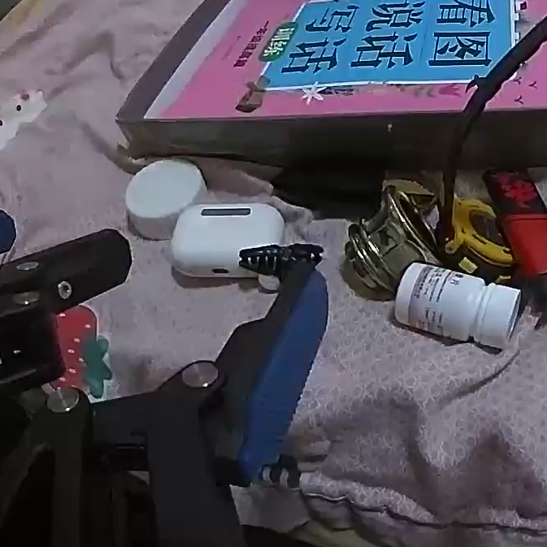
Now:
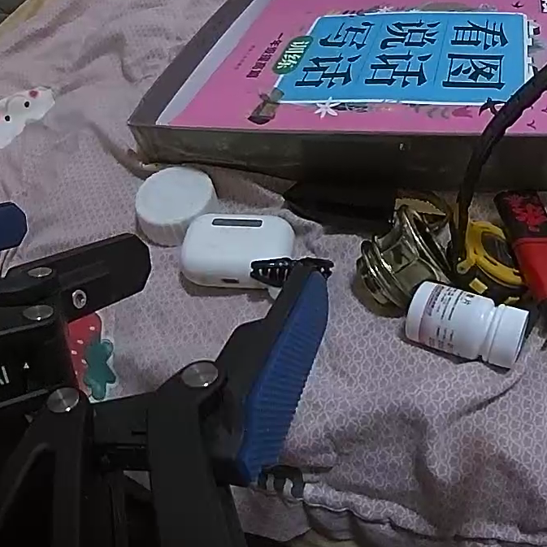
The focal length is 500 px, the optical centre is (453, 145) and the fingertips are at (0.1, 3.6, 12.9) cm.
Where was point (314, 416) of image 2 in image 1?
[305, 404]
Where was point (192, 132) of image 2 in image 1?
[180, 124]
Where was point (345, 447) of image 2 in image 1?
[337, 434]
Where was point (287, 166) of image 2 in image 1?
[275, 153]
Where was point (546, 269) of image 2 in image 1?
[537, 246]
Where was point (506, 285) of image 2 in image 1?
[496, 264]
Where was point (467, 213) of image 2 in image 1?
[453, 192]
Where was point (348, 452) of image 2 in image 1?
[340, 439]
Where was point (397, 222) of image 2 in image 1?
[383, 204]
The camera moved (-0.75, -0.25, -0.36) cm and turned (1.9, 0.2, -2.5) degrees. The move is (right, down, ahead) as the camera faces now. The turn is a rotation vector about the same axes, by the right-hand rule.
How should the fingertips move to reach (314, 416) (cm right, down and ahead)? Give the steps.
Match in image 1: (305, 404)
Lens distortion: large, but it mostly cancels out here
With the camera's turn undone = (305, 404) rotated by (-1.9, -0.2, 2.5) degrees = (289, 419)
Shift in x = 289 - 314 = -25 px
Pixels from centre = 289 - 453 = -164 px
Depth = (focal length * move right - pixels from centre * move ahead) / shift = (500 * (-0.75) - (-164) * (-0.36)) / (-25) = (-375 - 59.04) / (-25) = -434.04 / (-25) = 17.4 cm
Right of the camera ≈ -5.6 cm
Down from the camera ≈ 10.9 cm
From the fingertips = (right, down, depth) - fingertips = (-5.6, 10.9, 17.4) - (0.1, 3.6, 12.9) = (-5.7, 7.3, 4.5) cm
If I closed now, would that point be between the fingertips? no
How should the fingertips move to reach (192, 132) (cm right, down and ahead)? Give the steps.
Match in image 1: (180, 124)
Lens distortion: too large to triangulate
Depth by eye ≈ 25.2 cm
Right of the camera ≈ -14.6 cm
Down from the camera ≈ -0.8 cm
From the fingertips = (right, down, depth) - fingertips = (-14.6, -0.8, 25.2) - (0.1, 3.6, 12.9) = (-14.7, -4.4, 12.3) cm
If I closed now, would that point be between the fingertips? no
